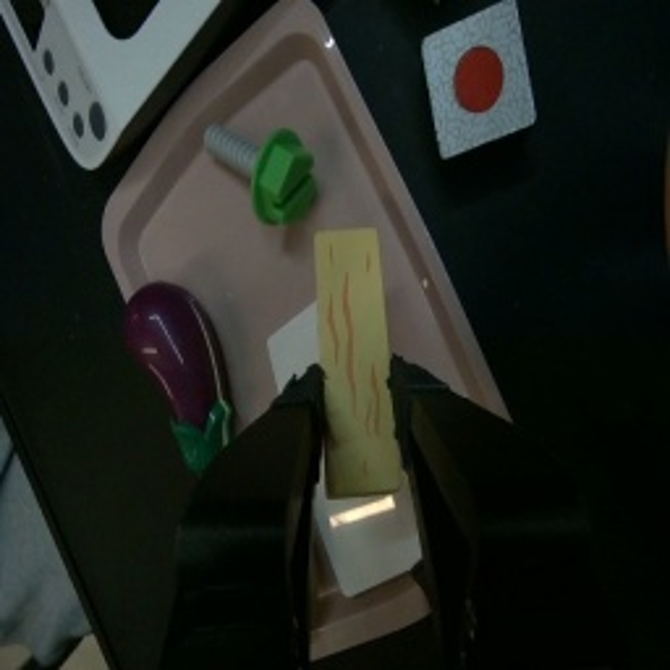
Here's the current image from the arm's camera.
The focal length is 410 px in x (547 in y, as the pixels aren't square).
Query: What's the range from the camera to pixel (399, 286)? (in cm)
Result: 19.5 cm.
Query: Checking: how far is pixel (592, 126) from my camera right now? (in cm)
Result: 16.8 cm.
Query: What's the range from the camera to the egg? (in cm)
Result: I'd need a view that shows the egg, and this one doesn't.
Query: What distance is the purple eggplant from the camera at? (in cm)
Result: 20.1 cm.
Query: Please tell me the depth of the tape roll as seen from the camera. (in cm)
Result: I don't see the tape roll anywhere in the frame.
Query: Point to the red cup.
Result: This photo doesn't show any red cup.
